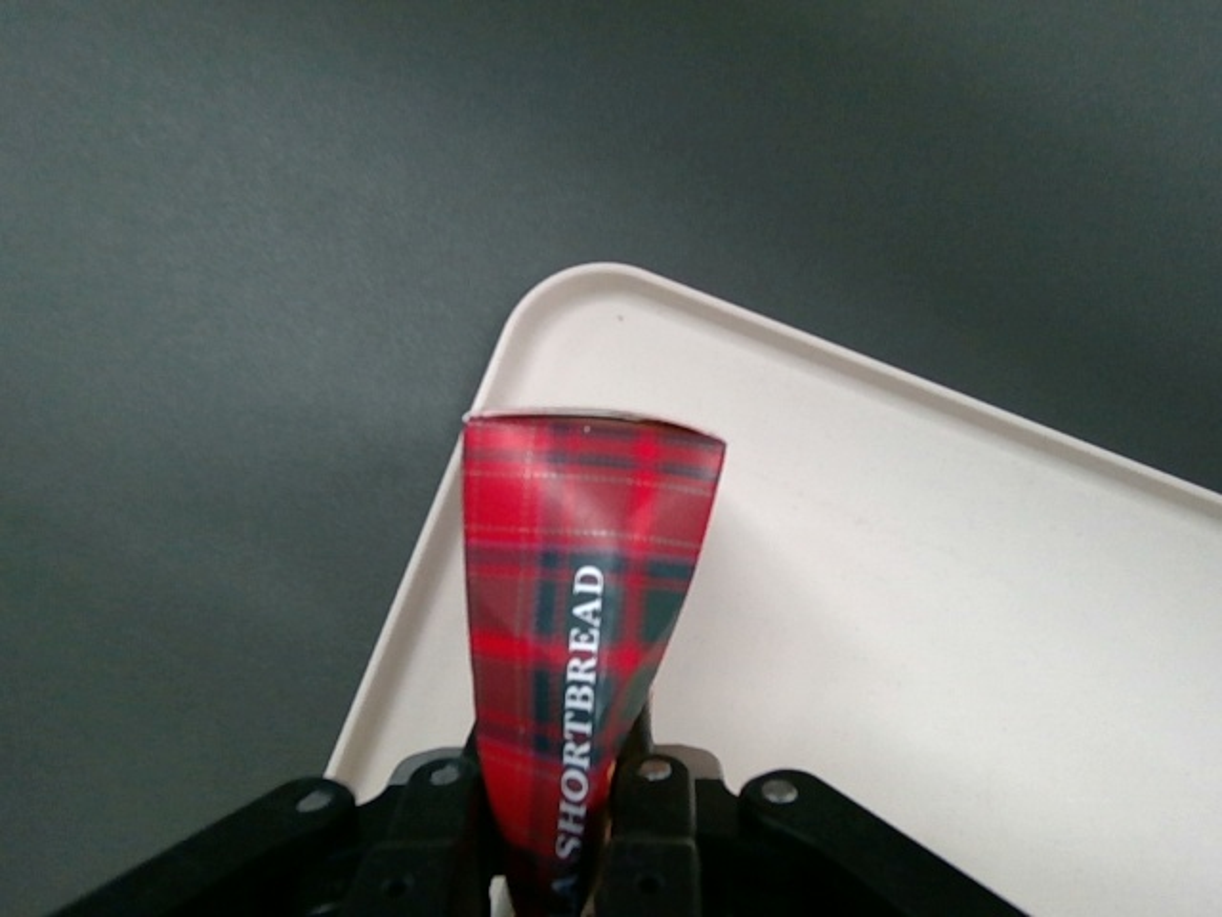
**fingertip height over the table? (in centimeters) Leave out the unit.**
7.7

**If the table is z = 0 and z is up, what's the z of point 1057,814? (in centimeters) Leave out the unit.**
0.0

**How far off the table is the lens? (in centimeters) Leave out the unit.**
24.5

